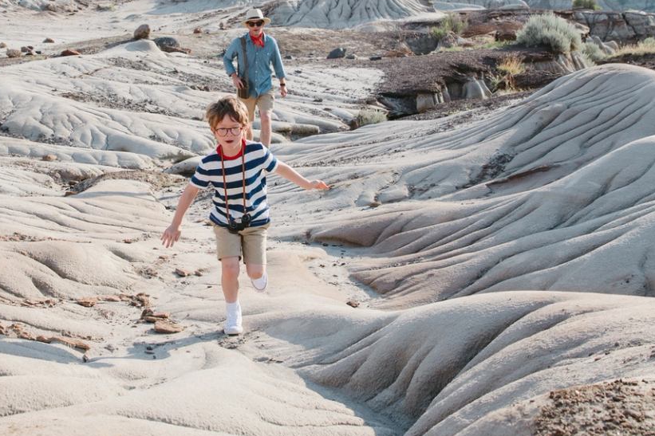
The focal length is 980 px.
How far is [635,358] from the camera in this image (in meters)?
3.88

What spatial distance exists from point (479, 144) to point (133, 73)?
10.8 m

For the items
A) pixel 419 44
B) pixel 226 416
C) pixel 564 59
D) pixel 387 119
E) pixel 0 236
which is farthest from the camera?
pixel 419 44

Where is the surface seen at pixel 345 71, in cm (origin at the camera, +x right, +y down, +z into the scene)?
(43, -354, 2355)

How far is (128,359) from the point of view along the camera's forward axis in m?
5.34

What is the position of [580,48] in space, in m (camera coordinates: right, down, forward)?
(6.12, -4.17, 24.43)

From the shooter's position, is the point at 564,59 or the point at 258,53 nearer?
the point at 258,53

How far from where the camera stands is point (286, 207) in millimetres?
10787

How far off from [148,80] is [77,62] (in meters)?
1.77

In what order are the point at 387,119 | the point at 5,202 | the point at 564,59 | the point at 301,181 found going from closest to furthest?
the point at 301,181
the point at 5,202
the point at 387,119
the point at 564,59

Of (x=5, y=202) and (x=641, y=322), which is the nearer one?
(x=641, y=322)

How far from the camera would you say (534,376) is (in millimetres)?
3958

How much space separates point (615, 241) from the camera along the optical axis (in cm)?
684

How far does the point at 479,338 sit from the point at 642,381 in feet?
4.49

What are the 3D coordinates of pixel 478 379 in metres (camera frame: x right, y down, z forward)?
(0.62, 0.68, 4.29)

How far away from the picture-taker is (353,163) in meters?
12.6

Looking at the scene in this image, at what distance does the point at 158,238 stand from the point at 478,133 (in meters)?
4.89

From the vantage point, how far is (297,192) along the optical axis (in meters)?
11.3

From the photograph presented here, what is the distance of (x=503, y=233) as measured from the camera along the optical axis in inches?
311

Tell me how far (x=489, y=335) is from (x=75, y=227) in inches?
186

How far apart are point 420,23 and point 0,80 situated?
72.4 feet

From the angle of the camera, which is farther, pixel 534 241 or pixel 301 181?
pixel 534 241

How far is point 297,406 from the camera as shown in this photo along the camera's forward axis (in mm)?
4677
